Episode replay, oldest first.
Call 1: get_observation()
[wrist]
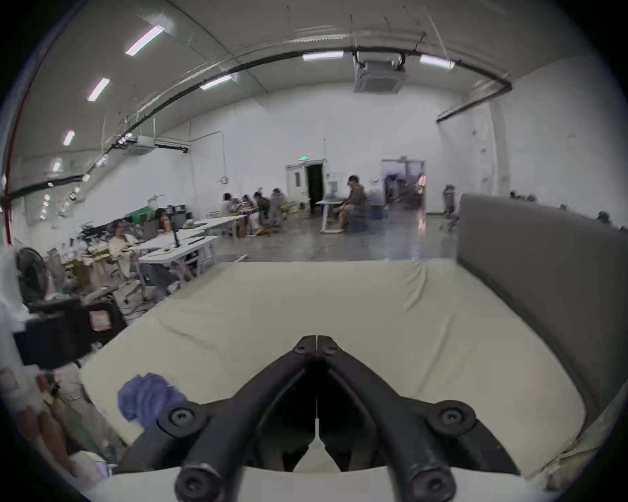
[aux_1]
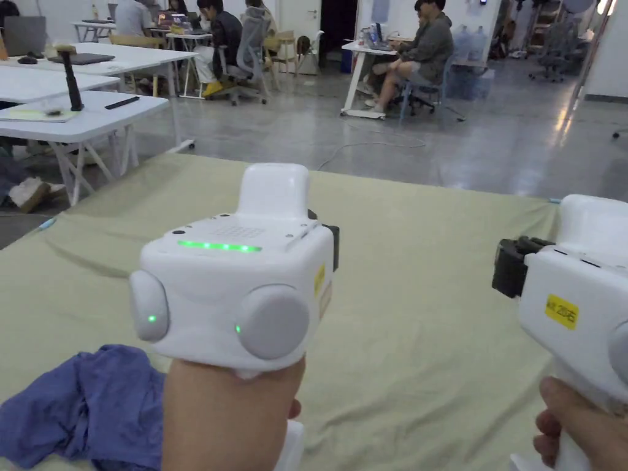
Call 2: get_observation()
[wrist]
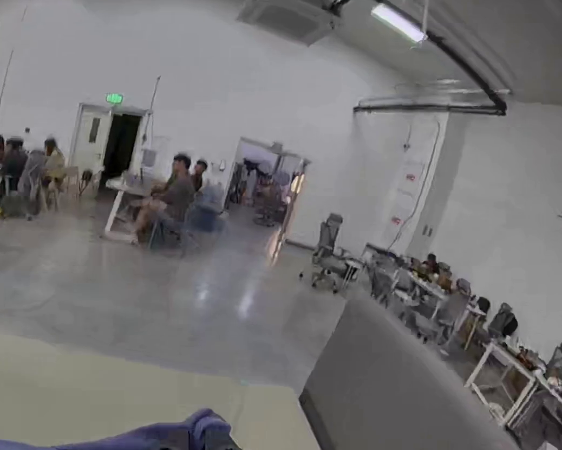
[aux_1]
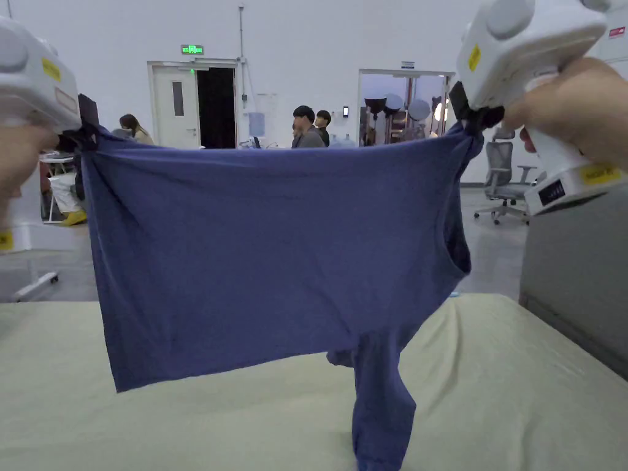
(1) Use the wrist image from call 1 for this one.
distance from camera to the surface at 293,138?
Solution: 6.44 meters
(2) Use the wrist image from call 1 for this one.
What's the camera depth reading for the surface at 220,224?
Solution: 2.32 meters
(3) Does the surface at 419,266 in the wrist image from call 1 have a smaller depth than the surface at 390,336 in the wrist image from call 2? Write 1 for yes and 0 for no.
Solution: 0
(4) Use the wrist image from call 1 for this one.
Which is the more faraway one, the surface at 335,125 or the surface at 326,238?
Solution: the surface at 335,125
